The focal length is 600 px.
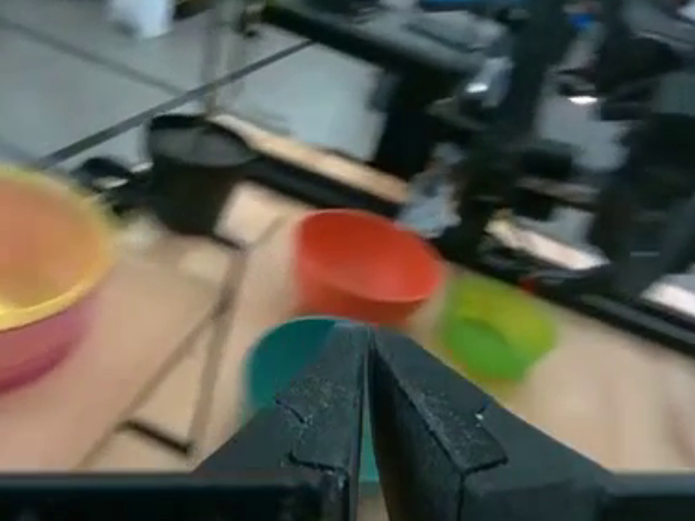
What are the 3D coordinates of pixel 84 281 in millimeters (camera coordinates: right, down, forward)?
(-110, 9, 243)

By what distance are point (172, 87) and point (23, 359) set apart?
332.4 cm

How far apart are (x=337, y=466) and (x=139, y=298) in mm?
283

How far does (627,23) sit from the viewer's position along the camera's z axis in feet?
1.62

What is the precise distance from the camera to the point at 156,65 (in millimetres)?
3495

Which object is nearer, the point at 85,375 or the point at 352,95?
the point at 85,375

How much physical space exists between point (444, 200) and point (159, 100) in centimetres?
262.2

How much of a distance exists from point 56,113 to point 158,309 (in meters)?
2.75

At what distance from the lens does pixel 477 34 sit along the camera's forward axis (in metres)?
1.30

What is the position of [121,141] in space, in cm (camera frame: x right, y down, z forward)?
(-102.5, -53.8, 262.8)

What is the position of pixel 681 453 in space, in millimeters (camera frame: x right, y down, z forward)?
(317, 184, 592)

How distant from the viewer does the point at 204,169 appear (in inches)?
23.02

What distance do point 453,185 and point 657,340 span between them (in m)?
0.31

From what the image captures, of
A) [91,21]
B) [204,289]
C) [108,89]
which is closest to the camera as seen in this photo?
[204,289]

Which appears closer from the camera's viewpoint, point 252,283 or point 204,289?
point 204,289

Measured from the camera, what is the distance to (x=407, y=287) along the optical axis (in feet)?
2.01

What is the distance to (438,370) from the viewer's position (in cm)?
8.5

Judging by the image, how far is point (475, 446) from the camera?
0.06m

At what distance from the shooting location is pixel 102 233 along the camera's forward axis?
27.3cm

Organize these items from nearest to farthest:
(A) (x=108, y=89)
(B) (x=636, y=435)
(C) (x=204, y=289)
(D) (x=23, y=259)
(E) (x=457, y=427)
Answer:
(E) (x=457, y=427), (D) (x=23, y=259), (C) (x=204, y=289), (B) (x=636, y=435), (A) (x=108, y=89)

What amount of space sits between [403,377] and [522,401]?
539 mm

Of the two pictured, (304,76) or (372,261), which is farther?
(304,76)

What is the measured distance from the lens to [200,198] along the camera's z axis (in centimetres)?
61.0
